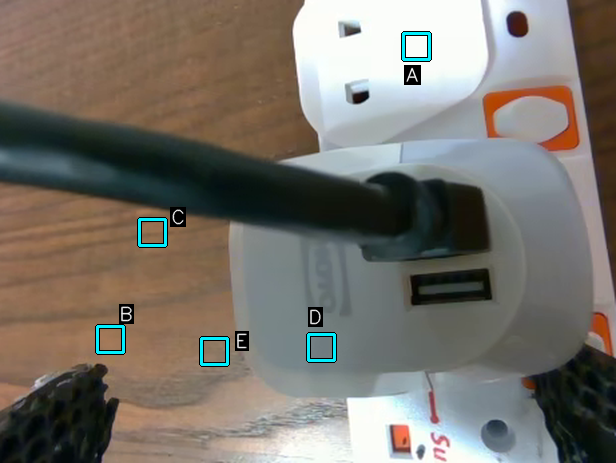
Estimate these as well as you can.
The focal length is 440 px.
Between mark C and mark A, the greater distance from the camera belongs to mark C.
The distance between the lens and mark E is 16 centimeters.
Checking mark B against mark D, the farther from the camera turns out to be mark B.
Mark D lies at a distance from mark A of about 8 centimeters.
